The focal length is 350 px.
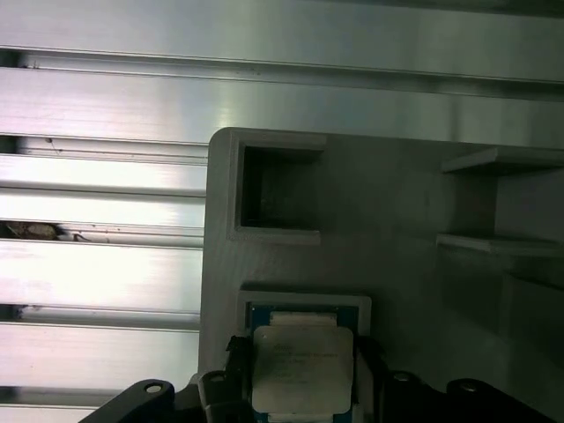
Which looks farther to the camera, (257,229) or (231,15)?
(231,15)

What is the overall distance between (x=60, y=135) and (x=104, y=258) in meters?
0.061

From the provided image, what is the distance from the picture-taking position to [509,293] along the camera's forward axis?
16.1 centimetres

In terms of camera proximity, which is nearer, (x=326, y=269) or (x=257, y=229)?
(x=257, y=229)

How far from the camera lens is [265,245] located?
0.159m

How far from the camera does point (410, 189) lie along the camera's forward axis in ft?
0.525

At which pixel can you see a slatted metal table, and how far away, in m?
[98, 98], 0.161 m

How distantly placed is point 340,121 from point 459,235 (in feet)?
0.253

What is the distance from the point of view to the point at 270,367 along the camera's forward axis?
0.146 m

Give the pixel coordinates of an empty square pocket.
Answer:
(278,189)

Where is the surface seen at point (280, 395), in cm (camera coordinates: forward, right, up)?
(14.6, 0.0, -7.6)

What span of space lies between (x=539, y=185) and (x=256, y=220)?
4.53 inches

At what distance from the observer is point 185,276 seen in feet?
0.541

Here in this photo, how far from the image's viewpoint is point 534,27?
6.48 inches

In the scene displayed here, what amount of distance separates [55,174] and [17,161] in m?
0.019

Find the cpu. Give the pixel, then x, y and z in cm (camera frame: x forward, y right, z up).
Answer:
[301,365], at (14.6, 0.8, -6.3)

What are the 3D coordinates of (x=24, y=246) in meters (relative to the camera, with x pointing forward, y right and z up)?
(0.163, -0.122, -0.014)

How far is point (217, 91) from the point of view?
16.2 centimetres

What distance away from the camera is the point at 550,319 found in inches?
5.51
